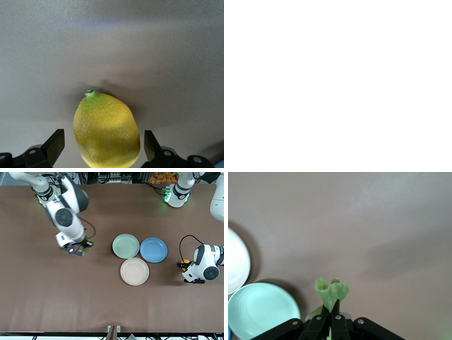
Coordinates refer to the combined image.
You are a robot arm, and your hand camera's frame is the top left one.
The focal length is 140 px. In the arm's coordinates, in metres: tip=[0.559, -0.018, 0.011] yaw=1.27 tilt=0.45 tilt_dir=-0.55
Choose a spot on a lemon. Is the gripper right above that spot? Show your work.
Lemon: at (106, 133)
Going straight down, the gripper lands at: (106, 125)
Gap right in the image ≈ 0.011 m
Gap up in the image ≈ 0.046 m (measured in the arm's xy plane; from this camera angle, the point appears below the landing spot)
Image right, in the arm's axes = (cos(yaw), sin(yaw)) = (cos(1.27), sin(1.27)) = (0.296, 0.955)
Image up, in the arm's axes = (-sin(yaw), cos(yaw)) = (-0.955, 0.296)
Move = gap right · image right + gap up · image up = 0.011 · (0.296, 0.955) + 0.046 · (-0.955, 0.296) = (-0.041, 0.024) m
New position = tip + move = (0.559, -0.018) + (-0.041, 0.024) = (0.518, 0.006) m
Distance to move = √((-0.041)² + 0.024²) = 0.048 m
Lined up (within 0.02 m)? 0.048 ≥ 0.02, so no
